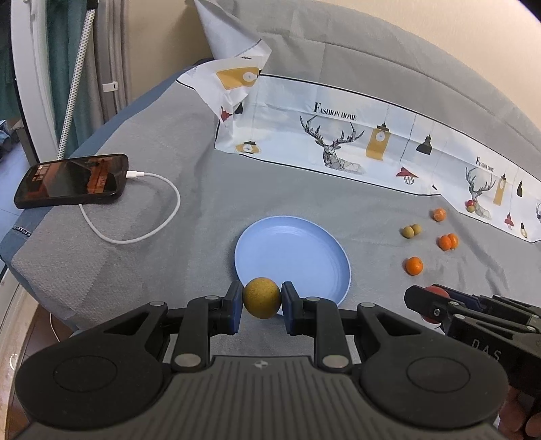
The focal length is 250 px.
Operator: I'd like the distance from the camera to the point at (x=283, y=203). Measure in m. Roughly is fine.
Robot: about 0.52 metres
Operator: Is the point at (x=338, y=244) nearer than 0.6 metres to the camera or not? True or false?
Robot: true
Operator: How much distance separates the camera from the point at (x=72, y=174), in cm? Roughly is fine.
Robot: about 24 centimetres
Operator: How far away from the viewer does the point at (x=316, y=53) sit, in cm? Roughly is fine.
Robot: about 54 centimetres
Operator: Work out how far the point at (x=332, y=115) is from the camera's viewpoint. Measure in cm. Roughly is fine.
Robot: about 64 centimetres
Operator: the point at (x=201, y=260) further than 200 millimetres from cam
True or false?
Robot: true
